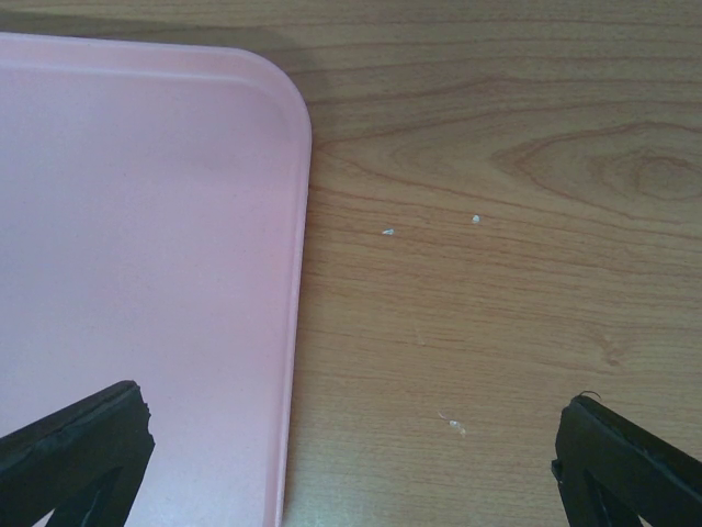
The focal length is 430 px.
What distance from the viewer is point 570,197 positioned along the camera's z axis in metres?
0.172

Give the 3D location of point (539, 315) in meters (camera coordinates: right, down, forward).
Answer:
(0.076, 0.021, 0.174)

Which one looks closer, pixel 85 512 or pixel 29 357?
pixel 85 512

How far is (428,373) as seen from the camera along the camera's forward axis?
0.176 meters

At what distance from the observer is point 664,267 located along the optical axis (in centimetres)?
17.1

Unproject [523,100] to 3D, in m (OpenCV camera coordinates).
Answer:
(0.069, -0.065, 0.171)

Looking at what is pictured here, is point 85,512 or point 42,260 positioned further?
point 42,260

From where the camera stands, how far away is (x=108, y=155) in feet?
0.580

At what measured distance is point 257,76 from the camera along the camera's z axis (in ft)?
0.552

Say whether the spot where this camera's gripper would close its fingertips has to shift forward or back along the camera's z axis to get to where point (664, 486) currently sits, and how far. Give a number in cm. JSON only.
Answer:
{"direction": "back", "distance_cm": 3.4}

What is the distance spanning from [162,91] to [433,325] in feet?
0.480

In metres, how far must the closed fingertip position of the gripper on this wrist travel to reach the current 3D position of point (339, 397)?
0.085

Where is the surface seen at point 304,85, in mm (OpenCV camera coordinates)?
(-19, -72, 174)

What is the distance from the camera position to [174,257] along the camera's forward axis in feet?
0.581

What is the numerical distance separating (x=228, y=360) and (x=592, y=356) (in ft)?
0.490

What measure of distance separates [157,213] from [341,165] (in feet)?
0.258

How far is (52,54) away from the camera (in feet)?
0.560

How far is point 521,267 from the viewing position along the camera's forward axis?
0.173 m

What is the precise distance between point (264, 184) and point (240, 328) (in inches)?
2.35

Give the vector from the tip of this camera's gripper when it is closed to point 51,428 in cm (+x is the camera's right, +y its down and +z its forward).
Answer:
(-4.9, -0.7, -2.8)

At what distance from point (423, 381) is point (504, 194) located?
3.25 inches

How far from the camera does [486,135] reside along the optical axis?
0.172 meters

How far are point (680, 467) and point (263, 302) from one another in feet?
0.468

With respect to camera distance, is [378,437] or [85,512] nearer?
[85,512]

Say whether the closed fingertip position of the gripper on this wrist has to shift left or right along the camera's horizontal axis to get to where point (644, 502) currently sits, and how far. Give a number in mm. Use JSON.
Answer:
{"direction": "right", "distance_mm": 44}
